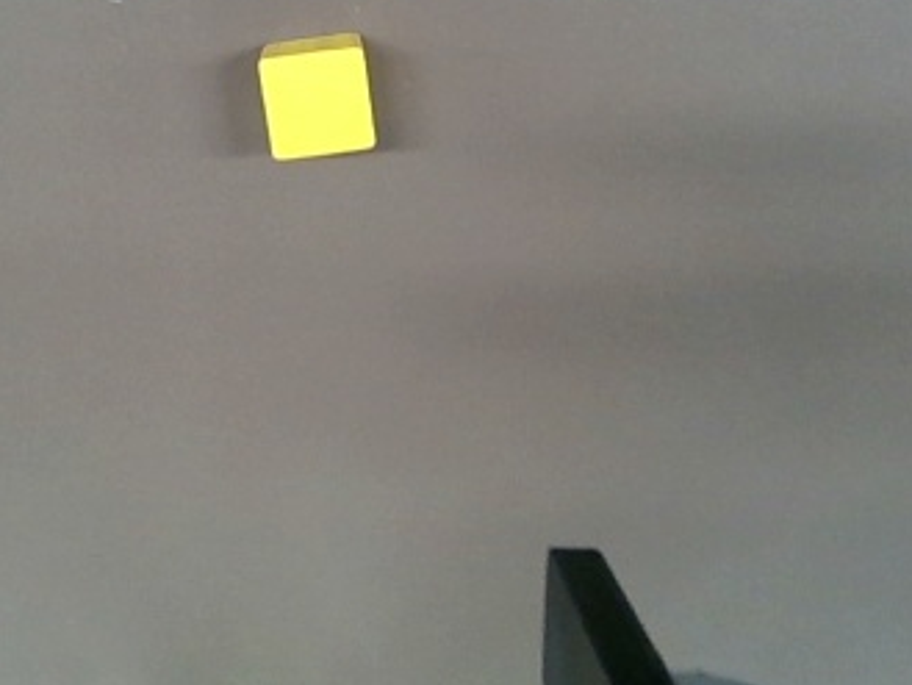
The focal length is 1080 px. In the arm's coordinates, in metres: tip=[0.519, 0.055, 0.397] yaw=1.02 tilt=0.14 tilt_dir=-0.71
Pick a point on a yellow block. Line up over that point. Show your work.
Yellow block: pixel (314, 81)
Where the gripper would land: (296, 125)
Offset right in the image ≈ 0.009 m
Offset up in the image ≈ 0.020 m
Image right, in the arm's axes = (cos(yaw), sin(yaw)) = (cos(1.02), sin(1.02)) = (0.523, 0.852)
Image up, in the arm's axes = (-sin(yaw), cos(yaw)) = (-0.852, 0.523)
Move = offset right × image right + offset up × image up = 0.009 × (0.523, 0.852) + 0.020 × (-0.852, 0.523) = (-0.012, 0.018) m
New position = tip + move = (0.519, 0.055) + (-0.012, 0.018) = (0.507, 0.073) m
Distance to move = √((-0.012)² + 0.018²) = 0.022 m
Lined up before the move (within 0.02 m)? 0.022 ≥ 0.02, so no
